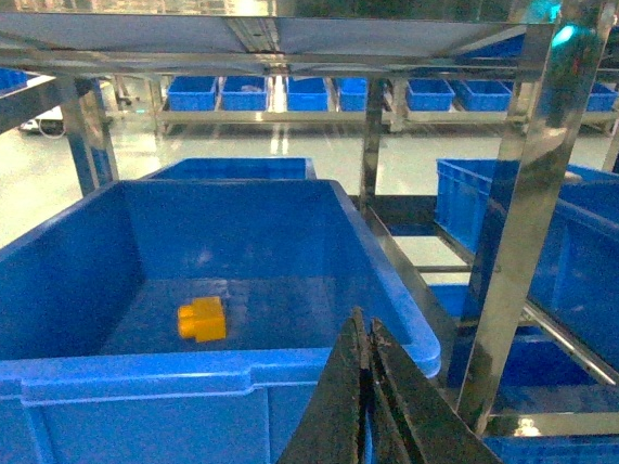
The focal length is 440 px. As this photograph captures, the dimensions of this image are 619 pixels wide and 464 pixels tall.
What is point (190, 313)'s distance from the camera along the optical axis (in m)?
0.577

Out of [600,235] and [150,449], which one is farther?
[600,235]

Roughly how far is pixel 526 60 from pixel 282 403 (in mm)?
285

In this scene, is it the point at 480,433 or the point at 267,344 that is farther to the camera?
the point at 267,344

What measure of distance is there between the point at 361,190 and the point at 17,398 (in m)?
0.958

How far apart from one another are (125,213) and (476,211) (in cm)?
66.9

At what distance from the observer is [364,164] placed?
3.603 feet

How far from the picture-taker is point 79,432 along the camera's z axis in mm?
253

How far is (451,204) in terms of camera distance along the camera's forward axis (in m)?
1.052

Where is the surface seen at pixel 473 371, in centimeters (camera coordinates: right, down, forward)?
(15.8, 13.5, 41.7)

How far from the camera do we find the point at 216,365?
9.61 inches

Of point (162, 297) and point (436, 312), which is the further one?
point (162, 297)

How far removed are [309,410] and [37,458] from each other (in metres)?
0.266

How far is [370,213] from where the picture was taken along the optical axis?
109.3cm

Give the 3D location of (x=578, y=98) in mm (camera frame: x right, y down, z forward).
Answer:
(185, -92, 295)

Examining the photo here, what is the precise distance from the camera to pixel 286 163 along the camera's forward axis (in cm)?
112.0

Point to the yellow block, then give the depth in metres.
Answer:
(203, 319), 0.560 metres

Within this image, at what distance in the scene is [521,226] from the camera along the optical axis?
1.121 ft
